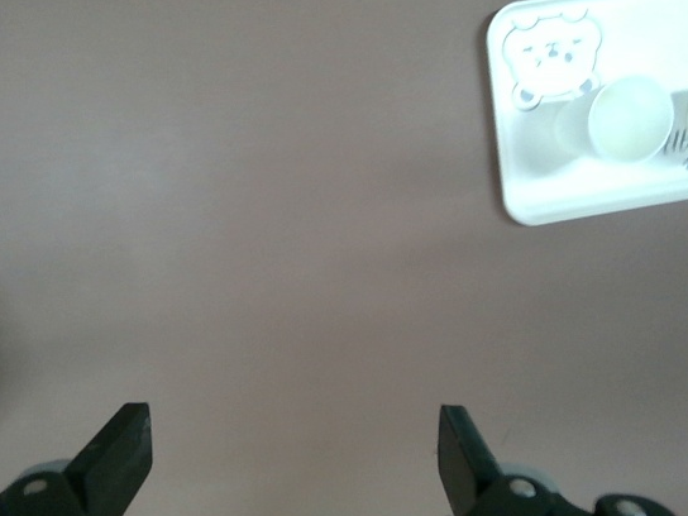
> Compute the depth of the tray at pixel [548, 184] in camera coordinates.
51.8 cm
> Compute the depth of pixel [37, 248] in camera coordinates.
49.2 cm
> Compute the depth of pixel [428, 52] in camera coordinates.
48.8 cm
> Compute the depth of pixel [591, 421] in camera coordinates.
57.7 cm
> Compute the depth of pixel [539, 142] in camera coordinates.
51.0 cm
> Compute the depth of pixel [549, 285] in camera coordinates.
54.3 cm
